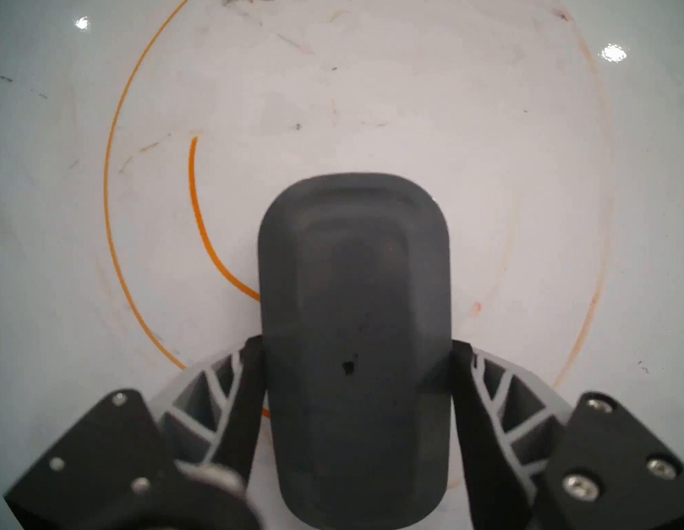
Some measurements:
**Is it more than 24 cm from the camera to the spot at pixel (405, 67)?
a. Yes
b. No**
b

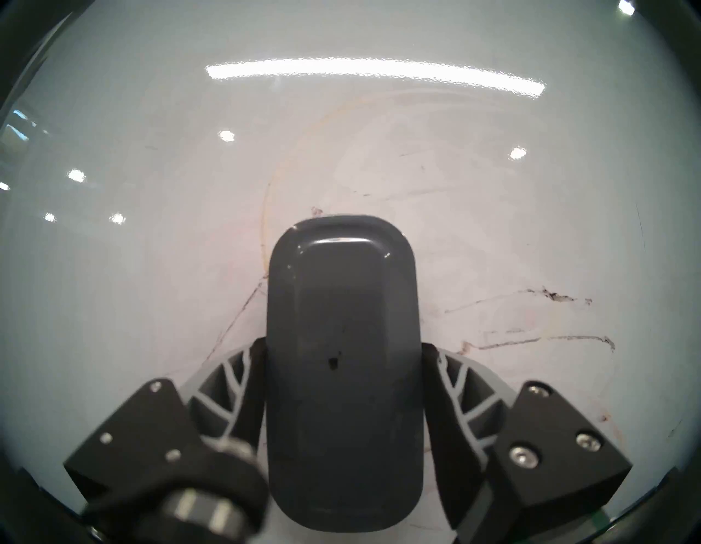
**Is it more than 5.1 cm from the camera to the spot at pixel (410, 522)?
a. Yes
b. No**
a

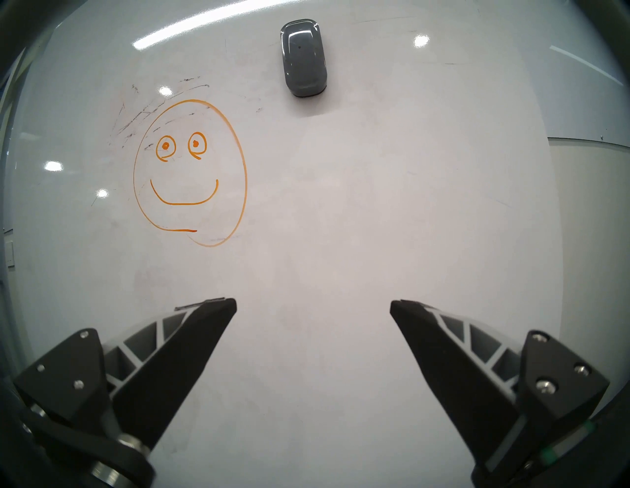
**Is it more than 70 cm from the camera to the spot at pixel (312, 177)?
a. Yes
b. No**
b

